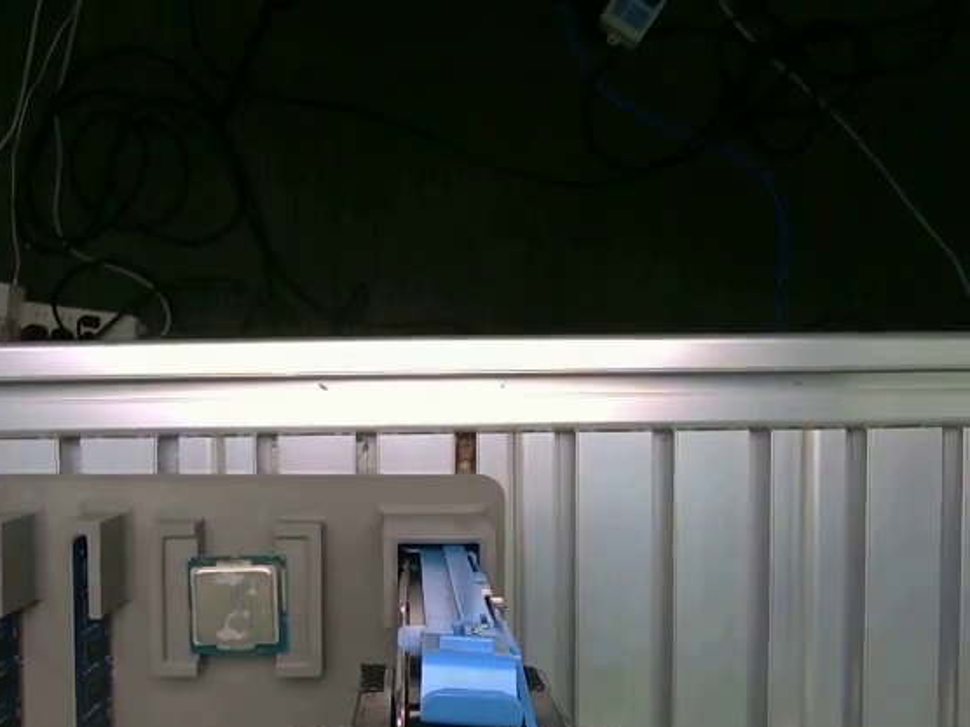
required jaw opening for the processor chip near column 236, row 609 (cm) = 3.6
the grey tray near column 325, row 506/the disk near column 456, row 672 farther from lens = grey tray
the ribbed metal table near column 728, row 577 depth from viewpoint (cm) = 28.2
